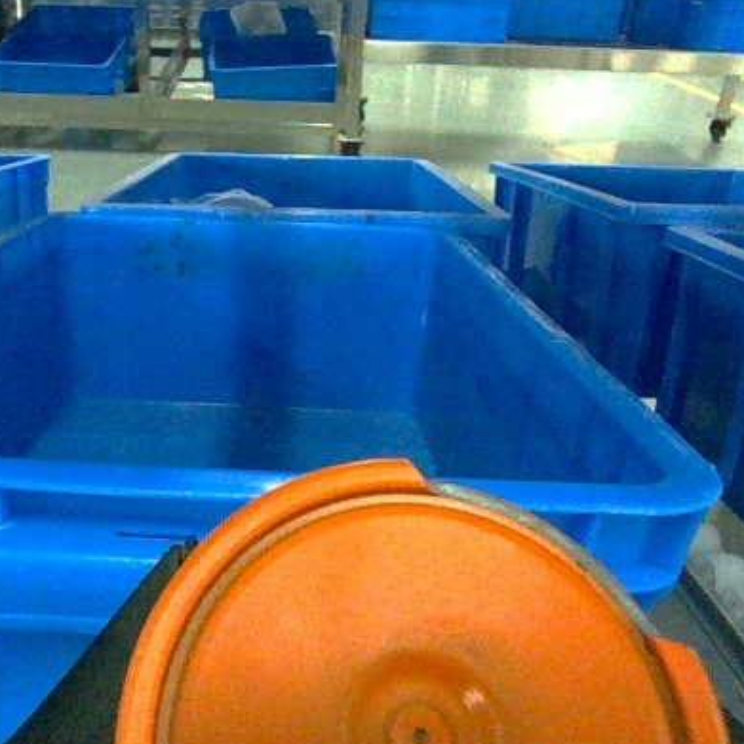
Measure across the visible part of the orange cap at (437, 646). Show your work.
Physical span ≈ 4.7 cm
Endpoints: (136, 646), (684, 646)
Span in the image = 684 - 136 = 548 px
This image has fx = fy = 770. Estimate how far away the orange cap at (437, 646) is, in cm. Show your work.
Distance from the camera = focal length · physical span / span in the image = 770 · 4.7 / 548 = 6.6 cm
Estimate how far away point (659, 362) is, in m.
0.653
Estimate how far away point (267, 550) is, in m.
0.066
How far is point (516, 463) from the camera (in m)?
0.370
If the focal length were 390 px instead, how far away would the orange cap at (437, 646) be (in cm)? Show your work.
Distance from the camera = focal length · physical span / span in the image = 390 · 4.7 / 548 = 3.3 cm
